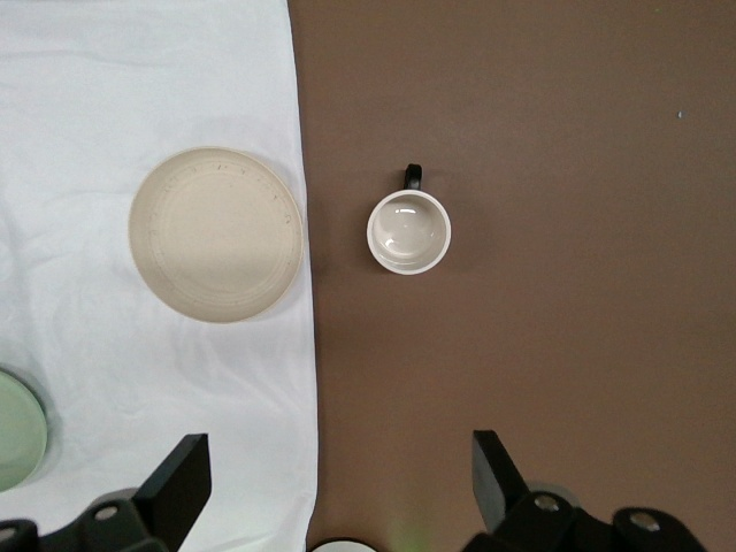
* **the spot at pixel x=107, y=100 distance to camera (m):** 0.57
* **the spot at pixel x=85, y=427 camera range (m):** 0.64
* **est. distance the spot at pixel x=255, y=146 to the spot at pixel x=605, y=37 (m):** 0.45
